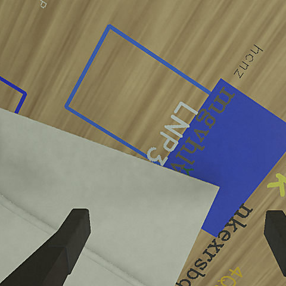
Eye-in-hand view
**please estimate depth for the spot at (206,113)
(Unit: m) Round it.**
About 0.18 m.

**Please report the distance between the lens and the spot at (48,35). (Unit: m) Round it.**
About 0.18 m.

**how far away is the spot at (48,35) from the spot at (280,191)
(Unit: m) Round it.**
About 0.18 m.

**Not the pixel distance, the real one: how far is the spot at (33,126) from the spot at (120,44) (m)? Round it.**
About 0.08 m.

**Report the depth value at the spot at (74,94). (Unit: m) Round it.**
About 0.19 m.

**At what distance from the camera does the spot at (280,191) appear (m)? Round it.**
About 0.19 m.

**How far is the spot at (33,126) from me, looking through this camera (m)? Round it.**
About 0.20 m.

